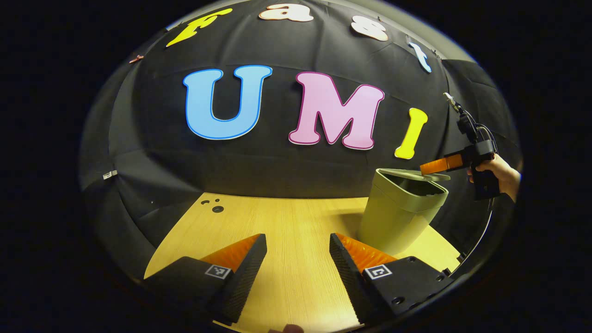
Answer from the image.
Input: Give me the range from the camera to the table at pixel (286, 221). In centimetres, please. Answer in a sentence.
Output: It's roughly 54.1 cm from the lens.
